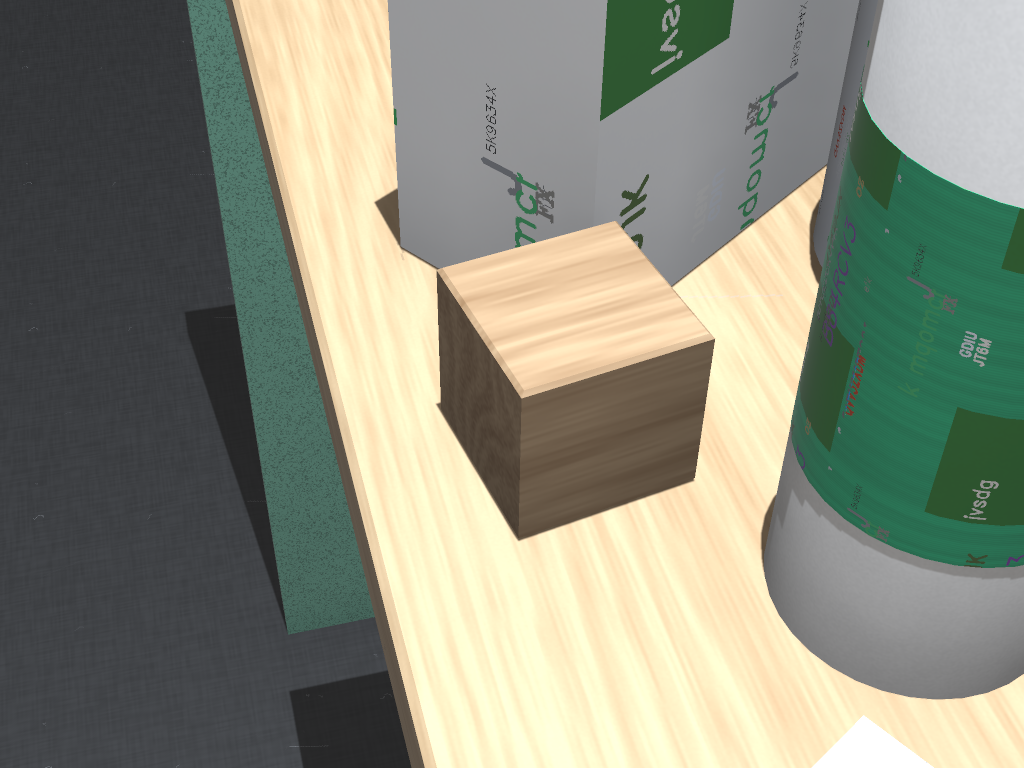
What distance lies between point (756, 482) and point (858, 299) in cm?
9.4

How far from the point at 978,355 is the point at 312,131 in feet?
0.814

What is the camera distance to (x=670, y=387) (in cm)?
29.2

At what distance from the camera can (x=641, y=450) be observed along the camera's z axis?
302 millimetres

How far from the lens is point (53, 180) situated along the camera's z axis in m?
1.513

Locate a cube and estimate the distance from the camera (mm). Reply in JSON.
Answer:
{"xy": [571, 375], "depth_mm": 278}

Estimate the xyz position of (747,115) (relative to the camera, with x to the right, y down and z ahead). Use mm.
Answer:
(59, -67, 353)

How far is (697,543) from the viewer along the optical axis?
0.304 meters

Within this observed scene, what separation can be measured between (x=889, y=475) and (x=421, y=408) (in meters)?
0.125

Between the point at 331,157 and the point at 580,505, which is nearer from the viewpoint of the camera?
the point at 580,505

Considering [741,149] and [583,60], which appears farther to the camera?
[741,149]

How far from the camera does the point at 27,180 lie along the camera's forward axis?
1.512 metres

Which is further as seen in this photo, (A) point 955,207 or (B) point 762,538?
(B) point 762,538

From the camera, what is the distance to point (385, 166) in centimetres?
40.5

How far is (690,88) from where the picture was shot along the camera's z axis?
1.065ft

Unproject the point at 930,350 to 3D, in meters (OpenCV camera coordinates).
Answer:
(0.065, -0.005, 0.222)

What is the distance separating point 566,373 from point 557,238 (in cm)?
4.3

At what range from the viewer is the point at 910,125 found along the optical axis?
0.205 meters
